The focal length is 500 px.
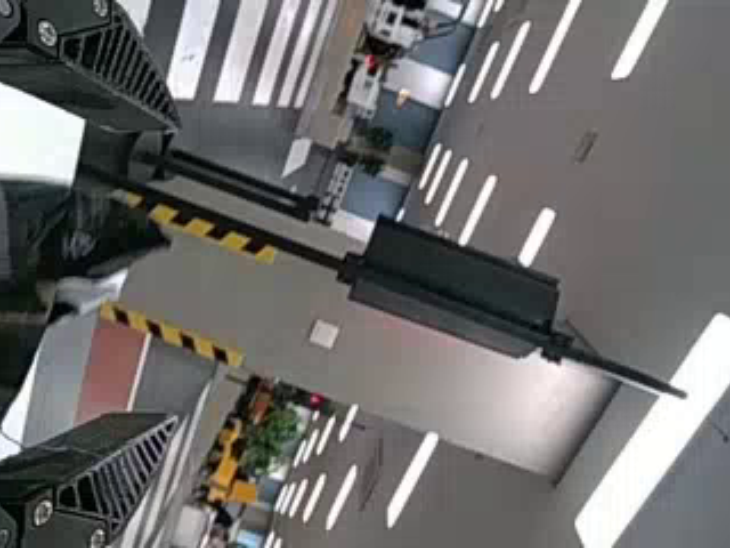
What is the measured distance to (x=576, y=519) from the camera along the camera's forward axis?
246.6 centimetres

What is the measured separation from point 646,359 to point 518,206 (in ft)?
8.896

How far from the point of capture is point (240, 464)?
25.748 ft

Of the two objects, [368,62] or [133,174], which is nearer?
[133,174]

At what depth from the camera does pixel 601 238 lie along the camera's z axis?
3.231 meters

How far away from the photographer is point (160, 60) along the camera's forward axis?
6.887ft

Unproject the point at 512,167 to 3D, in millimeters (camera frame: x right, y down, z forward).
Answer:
(1648, -1192, 5546)

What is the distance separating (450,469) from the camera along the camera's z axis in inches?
164.06

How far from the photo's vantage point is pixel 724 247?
2.192 metres

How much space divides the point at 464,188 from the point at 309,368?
16.790 ft

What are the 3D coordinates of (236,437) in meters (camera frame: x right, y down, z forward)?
(-2.034, 2.579, 7.763)

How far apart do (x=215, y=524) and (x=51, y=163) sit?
8.393 m

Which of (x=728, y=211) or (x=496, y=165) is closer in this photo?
(x=728, y=211)

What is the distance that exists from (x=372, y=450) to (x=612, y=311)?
3670 mm

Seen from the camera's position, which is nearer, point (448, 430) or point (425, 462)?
point (448, 430)

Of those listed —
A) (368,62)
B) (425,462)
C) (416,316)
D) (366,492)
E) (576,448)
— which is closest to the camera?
(416,316)

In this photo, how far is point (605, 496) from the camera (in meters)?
2.317

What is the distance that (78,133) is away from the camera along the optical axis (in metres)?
0.527

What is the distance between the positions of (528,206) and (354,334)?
290.1cm

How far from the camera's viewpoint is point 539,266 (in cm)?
395.7

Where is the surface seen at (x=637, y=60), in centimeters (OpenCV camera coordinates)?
(199.9, -156.8, 361.4)

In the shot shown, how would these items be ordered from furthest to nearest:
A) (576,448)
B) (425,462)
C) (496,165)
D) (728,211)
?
(496,165) → (425,462) → (576,448) → (728,211)

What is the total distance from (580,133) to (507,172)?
61.62 inches
